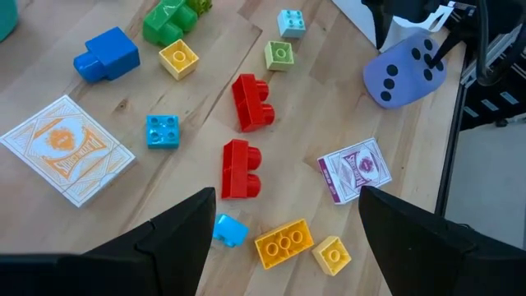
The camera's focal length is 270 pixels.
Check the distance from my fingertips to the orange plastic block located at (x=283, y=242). 20 centimeters
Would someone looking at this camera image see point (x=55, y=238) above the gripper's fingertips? no
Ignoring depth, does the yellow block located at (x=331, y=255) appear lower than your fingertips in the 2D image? yes
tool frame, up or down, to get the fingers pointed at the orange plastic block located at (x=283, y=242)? down
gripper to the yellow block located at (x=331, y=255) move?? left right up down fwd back 7 centimeters right, then 17 centimeters down, then 16 centimeters forward
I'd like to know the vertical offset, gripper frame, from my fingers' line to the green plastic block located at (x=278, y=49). 6 centimeters up
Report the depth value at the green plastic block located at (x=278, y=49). 35 centimeters
